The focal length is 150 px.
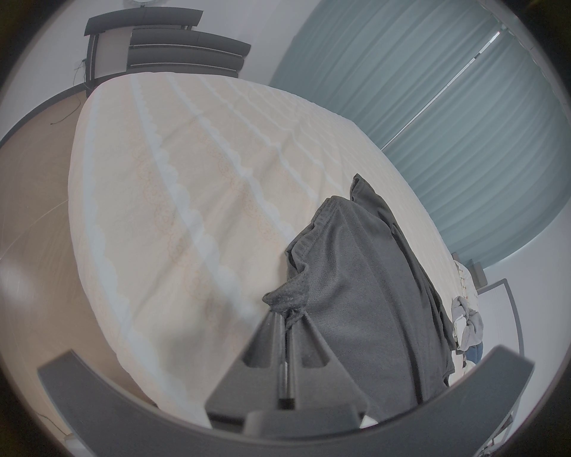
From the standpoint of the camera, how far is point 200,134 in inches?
6.28

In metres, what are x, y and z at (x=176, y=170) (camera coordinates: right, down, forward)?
(-0.104, -0.056, 0.123)

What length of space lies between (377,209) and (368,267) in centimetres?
15.8

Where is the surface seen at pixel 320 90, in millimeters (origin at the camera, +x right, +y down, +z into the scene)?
(398, -1530, 1332)

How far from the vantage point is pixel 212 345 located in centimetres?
8.0

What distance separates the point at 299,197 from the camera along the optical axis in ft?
0.622

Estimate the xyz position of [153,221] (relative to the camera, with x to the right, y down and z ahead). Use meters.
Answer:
(-0.100, -0.006, 0.095)

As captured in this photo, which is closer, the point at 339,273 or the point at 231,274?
the point at 231,274

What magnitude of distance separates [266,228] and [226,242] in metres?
0.040

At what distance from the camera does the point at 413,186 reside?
119.9cm

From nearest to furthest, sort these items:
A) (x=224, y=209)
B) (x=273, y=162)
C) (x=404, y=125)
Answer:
(x=224, y=209) → (x=273, y=162) → (x=404, y=125)

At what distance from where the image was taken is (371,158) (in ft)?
1.881

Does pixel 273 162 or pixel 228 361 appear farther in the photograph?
pixel 273 162

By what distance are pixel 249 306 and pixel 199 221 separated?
77mm

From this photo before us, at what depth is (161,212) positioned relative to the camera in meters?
0.102

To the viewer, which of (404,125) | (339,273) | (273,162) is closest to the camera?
(339,273)

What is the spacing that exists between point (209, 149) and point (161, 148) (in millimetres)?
54

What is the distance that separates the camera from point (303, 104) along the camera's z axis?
0.505 meters

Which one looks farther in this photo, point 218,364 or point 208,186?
point 208,186

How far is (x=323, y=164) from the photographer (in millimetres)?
272

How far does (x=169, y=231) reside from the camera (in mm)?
99

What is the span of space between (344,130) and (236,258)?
2.386 feet

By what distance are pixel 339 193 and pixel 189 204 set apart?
21.9 centimetres
